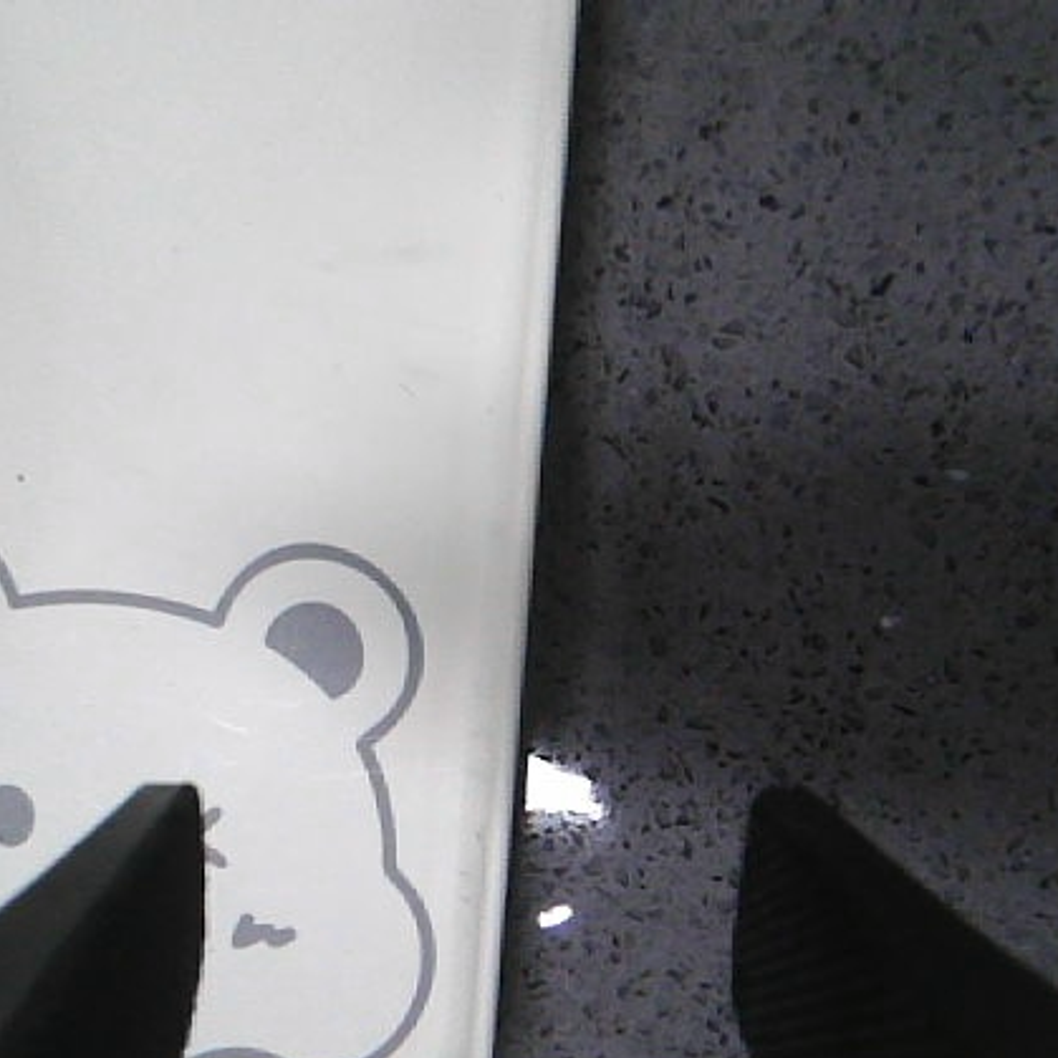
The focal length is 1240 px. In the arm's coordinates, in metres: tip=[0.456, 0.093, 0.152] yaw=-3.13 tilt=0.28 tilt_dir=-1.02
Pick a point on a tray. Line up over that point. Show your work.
Tray: at (172, 284)
Spot straight below the gripper: (541, 684)
Offset right in the picture ≈ -0.061 m
Offset up in the picture ≈ 0.064 m
Picture right, in the arm's axes = (cos(yaw), sin(yaw)) = (cos(-3.13), sin(-3.13)) = (-1.000, -0.012)
Picture up, in the arm's axes = (-sin(yaw), cos(yaw)) = (0.012, -1.000)
Move = offset right × picture right + offset up × picture up = -0.061 × (-1.000, -0.012) + 0.064 × (0.012, -1.000) = (0.062, -0.063) m
Target = tip + move = (0.456, 0.093) + (0.062, -0.063) = (0.518, 0.030) m
Length of the move = √(0.062² + (-0.063)²) = 0.088 m
Lined up to begin with (within 0.02 m)? 0.088 ≥ 0.02, so no
